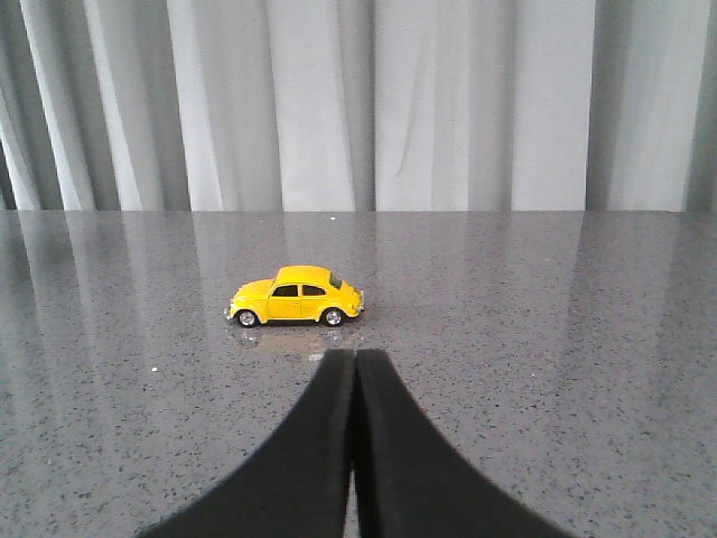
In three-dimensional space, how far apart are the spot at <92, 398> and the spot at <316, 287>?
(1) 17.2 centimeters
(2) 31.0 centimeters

1

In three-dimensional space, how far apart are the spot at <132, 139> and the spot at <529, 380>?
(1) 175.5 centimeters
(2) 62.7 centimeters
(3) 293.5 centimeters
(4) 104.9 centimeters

2

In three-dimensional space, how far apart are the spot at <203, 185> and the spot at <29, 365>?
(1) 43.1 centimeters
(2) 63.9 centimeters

1

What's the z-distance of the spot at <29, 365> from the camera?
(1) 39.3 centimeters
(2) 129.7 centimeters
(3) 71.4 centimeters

1

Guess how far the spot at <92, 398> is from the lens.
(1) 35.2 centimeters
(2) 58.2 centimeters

1

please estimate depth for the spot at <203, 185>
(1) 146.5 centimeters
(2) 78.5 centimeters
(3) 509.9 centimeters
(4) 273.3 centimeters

2

